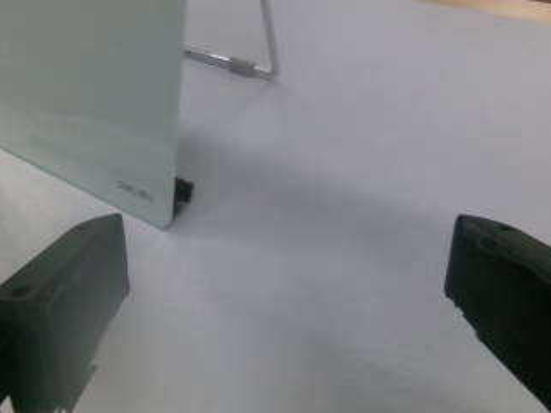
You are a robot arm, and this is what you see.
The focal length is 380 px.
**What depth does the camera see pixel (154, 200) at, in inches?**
Around 6.6 inches.

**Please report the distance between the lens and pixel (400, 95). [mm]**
Roughly 252 millimetres from the viewpoint.

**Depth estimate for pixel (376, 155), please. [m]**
It's about 0.213 metres away.

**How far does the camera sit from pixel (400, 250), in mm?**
It's 171 millimetres away.

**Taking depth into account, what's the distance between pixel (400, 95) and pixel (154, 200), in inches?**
approx 6.9 inches

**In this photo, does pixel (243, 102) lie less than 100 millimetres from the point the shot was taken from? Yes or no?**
No.

